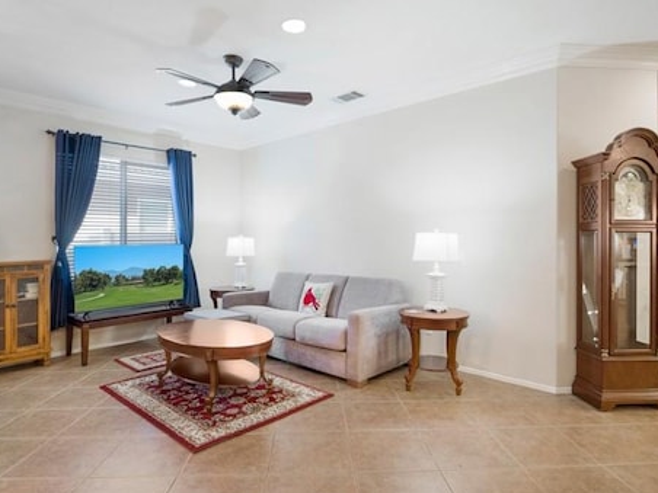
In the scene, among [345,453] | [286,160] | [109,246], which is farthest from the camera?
[286,160]

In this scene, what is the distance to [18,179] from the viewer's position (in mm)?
4444

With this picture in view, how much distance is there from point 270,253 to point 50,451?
12.2ft

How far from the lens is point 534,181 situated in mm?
3441

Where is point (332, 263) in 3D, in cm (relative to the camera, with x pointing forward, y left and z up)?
(512, -5, -22)

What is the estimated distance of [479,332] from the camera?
12.5ft

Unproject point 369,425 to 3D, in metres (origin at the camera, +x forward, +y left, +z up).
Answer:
(2.86, -0.29, -1.27)

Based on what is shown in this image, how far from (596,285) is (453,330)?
117 cm

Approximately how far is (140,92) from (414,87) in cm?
292

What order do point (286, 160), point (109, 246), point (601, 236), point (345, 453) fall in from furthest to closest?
point (286, 160) → point (109, 246) → point (601, 236) → point (345, 453)

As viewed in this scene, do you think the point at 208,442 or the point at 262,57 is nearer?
the point at 208,442

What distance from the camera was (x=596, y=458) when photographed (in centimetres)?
238

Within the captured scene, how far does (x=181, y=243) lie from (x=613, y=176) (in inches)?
197

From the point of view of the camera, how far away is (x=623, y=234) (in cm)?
309

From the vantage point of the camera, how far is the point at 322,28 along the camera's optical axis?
2986 millimetres

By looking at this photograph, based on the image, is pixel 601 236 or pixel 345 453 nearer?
pixel 345 453

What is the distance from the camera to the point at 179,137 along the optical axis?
569 cm

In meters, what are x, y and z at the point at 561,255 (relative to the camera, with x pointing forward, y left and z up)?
(3.34, -1.98, -0.07)

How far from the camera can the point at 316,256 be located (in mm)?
5310

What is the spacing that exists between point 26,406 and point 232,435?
1840 millimetres

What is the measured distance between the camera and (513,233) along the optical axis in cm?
357

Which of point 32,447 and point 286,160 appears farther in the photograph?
point 286,160

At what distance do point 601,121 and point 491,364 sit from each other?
7.75 feet
